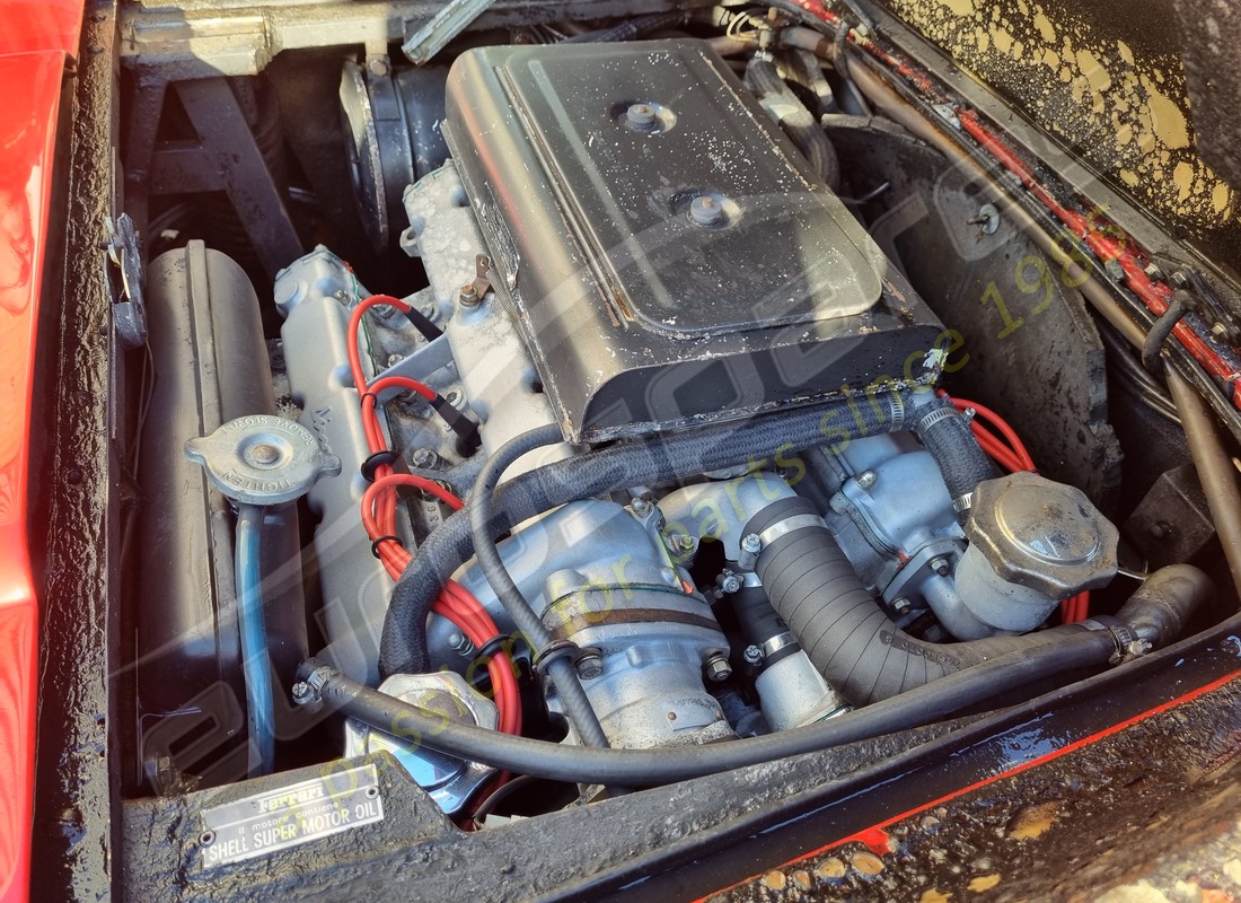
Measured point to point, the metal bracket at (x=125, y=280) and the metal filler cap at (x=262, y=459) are 0.166 m apart.
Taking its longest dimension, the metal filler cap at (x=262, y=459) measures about 0.095 m.
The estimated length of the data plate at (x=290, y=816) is 0.093 m.
